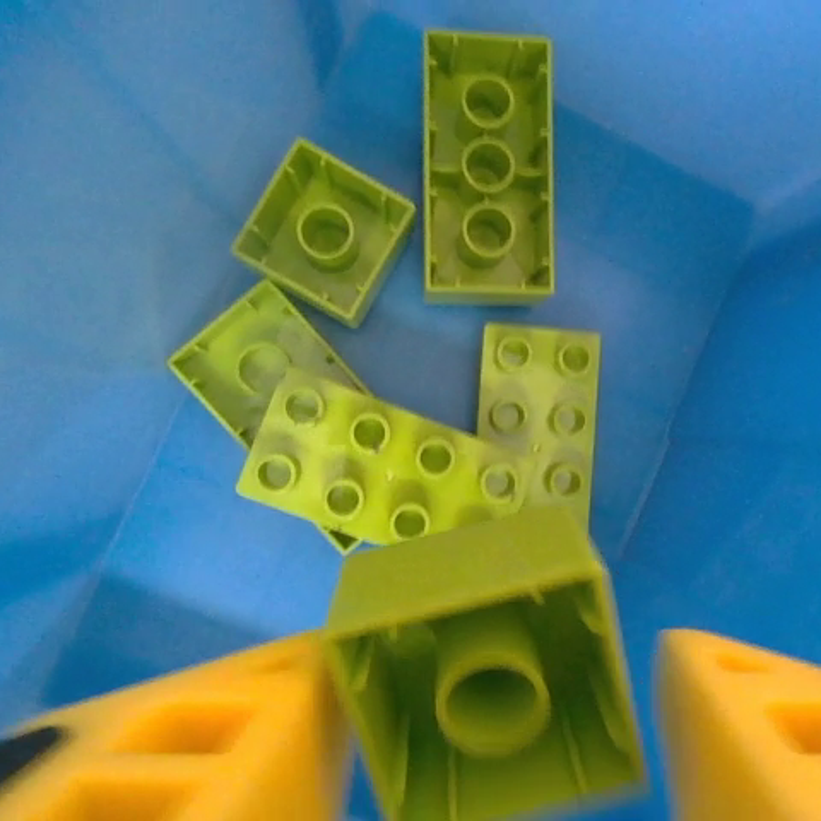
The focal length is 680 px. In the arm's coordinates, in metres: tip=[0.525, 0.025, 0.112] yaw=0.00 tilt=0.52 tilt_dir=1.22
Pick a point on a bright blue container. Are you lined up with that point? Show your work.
Bright blue container: at (804, 195)
Going straight down, the gripper lands at: (506, 661)
Error right in the picture ≈ 0.093 m
Error up in the picture ≈ 0.093 m
Picture right, in the arm's axes = (cos(yaw), sin(yaw)) = (cos(0.00), sin(0.00)) = (1.000, 0.000)
Picture up, in the arm's axes = (-sin(yaw), cos(yaw)) = (0.000, 1.000)
Move = error right · picture right + error up · picture up = 0.093 · (1.000, 0.000) + 0.093 · (0.000, 1.000) = (0.093, 0.093) m
Target = tip + move = (0.525, 0.025) + (0.093, 0.093) = (0.618, 0.118) m
Distance to move = √(0.093² + 0.093²) = 0.132 m
Lined up (within 0.02 m)? 0.132 ≥ 0.02, so no
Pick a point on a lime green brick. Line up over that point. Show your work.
Lime green brick: at (474, 645)
Going straight down, the gripper lands at: (506, 661)
Error right in the picture ≈ -0.007 m
Error up in the picture ≈ 0.007 m
Picture right, in the arm's axes = (cos(yaw), sin(yaw)) = (cos(0.00), sin(0.00)) = (1.000, 0.000)
Picture up, in the arm's axes = (-sin(yaw), cos(yaw)) = (0.000, 1.000)
Move = error right · picture right + error up · picture up = -0.007 · (1.000, 0.000) + 0.007 · (0.000, 1.000) = (-0.007, 0.007) m
Target = tip + move = (0.525, 0.025) + (-0.007, 0.007) = (0.518, 0.032) m
Distance to move = √((-0.007)² + 0.007²) = 0.010 m
Lined up before the move (within 0.02 m)? 0.010 < 0.02, so yes
